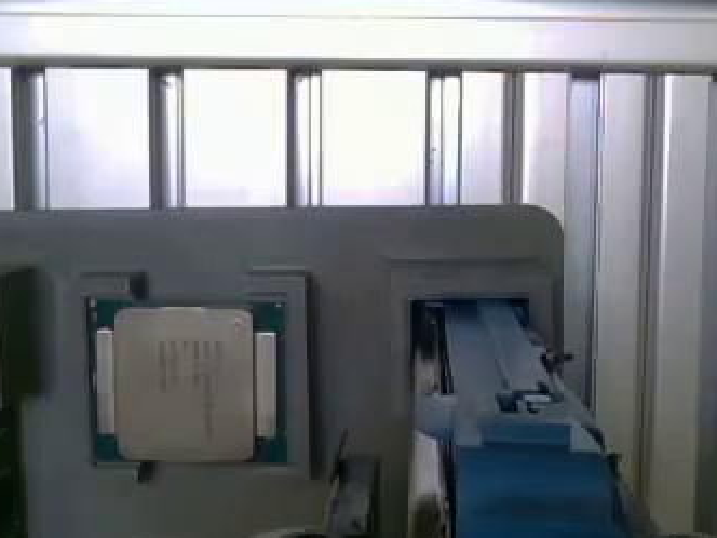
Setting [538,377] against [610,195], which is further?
[610,195]

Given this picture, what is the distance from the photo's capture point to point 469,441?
0.111 meters

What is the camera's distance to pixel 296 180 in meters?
0.243

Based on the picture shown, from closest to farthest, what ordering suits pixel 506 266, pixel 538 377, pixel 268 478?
pixel 538 377 → pixel 506 266 → pixel 268 478

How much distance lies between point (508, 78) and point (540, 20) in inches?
0.73

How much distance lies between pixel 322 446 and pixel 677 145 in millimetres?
133

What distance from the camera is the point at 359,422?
0.242 m

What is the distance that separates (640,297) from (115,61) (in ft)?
0.543

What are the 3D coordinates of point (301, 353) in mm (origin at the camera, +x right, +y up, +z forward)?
(-15, -22, 230)

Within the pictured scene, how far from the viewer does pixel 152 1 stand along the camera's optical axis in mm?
241

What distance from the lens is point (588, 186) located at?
239mm

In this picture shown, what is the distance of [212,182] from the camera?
0.802 feet

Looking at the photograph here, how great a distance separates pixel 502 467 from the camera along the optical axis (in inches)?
4.17

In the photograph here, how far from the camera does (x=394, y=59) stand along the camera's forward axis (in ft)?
0.777

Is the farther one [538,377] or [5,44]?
[5,44]

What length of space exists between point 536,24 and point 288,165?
0.266 feet

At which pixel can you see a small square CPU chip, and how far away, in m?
[182, 383], 0.231 m

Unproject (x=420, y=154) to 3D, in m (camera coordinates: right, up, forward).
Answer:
(0.018, 0.033, 0.240)

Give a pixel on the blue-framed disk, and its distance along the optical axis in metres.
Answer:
[528, 513], 0.100 metres
